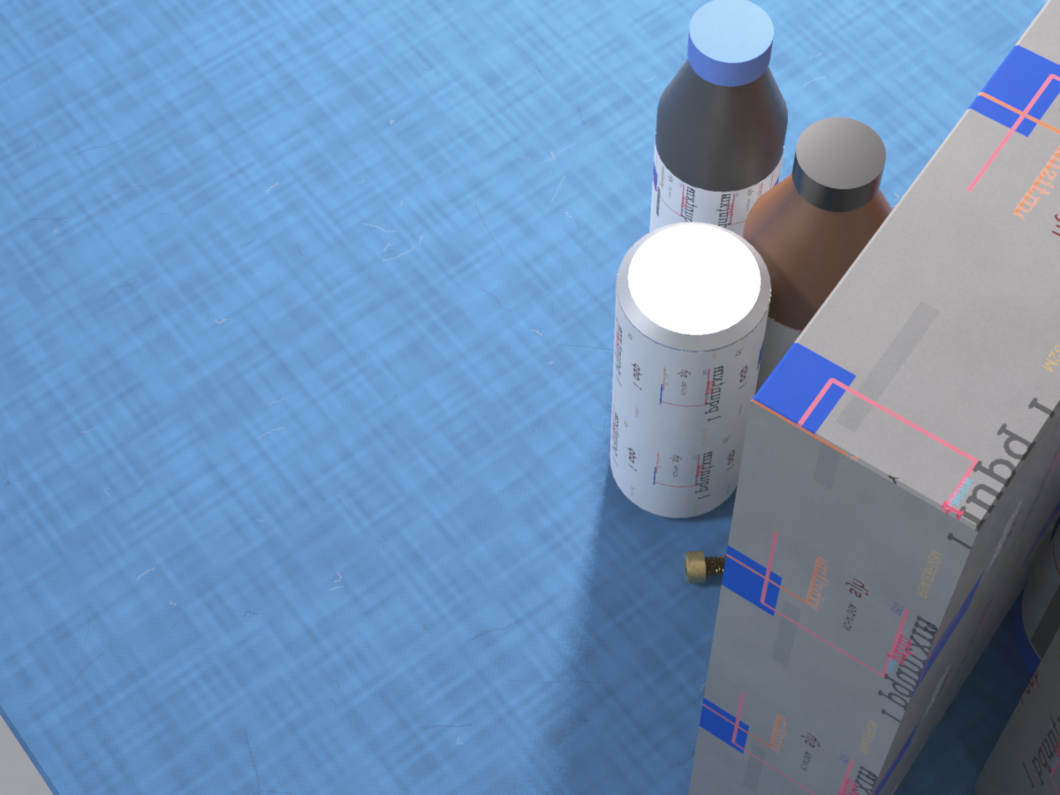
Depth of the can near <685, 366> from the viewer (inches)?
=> 26.2 inches
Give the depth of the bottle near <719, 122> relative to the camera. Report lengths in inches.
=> 27.9 inches
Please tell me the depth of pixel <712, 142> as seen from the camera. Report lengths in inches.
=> 28.1 inches
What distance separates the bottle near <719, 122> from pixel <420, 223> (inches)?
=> 7.1 inches
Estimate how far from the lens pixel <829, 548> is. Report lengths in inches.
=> 19.3 inches
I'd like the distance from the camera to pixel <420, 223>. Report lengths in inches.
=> 33.2 inches
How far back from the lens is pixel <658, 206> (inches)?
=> 30.2 inches
